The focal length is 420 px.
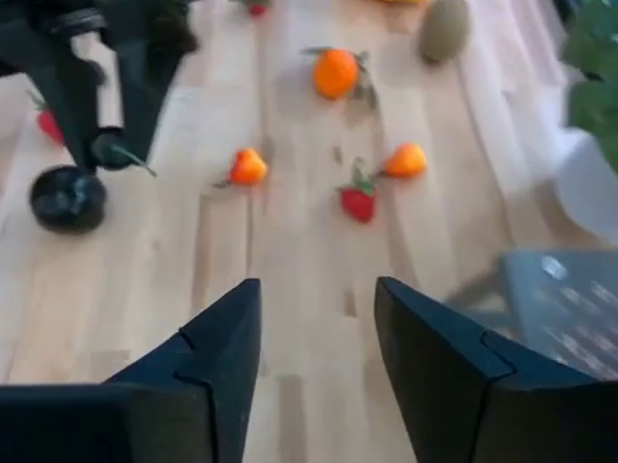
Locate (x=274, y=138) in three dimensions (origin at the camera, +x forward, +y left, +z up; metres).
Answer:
(0.404, 0.033, 0.090)

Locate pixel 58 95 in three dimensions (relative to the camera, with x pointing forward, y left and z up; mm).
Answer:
(200, 124, 67)

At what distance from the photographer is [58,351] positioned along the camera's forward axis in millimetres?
308

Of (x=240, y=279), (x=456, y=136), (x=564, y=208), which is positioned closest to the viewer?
(x=240, y=279)

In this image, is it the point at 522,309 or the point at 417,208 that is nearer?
the point at 522,309

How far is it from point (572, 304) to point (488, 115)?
27.8 cm

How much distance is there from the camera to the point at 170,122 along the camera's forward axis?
1.323ft

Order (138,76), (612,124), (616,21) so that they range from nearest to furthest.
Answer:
(138,76) → (612,124) → (616,21)

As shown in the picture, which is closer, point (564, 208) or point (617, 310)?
point (617, 310)

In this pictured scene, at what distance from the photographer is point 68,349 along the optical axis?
1.014 feet

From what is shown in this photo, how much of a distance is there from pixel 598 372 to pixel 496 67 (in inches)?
14.46

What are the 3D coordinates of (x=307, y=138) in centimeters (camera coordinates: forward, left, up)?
(40.6, 0.2, 9.0)

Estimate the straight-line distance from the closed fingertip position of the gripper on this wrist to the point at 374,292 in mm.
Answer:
242

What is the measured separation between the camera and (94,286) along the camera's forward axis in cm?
33.1

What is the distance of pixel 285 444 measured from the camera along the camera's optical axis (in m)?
0.294

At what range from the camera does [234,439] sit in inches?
2.97

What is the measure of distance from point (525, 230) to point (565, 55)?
0.478 feet

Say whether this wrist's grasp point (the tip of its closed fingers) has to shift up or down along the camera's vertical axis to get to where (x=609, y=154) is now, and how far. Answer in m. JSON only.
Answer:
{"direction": "up", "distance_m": 0.061}

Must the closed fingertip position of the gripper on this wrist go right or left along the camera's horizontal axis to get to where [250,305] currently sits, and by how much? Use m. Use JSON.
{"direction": "left", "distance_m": 0.017}

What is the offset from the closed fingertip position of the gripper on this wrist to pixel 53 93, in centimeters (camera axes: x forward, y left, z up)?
(9.0, 13.1, 8.7)

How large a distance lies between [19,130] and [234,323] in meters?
0.425

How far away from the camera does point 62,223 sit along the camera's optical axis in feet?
1.050

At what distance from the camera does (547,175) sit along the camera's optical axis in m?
0.406

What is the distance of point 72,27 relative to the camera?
0.213 meters

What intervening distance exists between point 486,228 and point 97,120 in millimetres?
318

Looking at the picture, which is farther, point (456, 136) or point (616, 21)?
point (456, 136)

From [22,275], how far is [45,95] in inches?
7.70
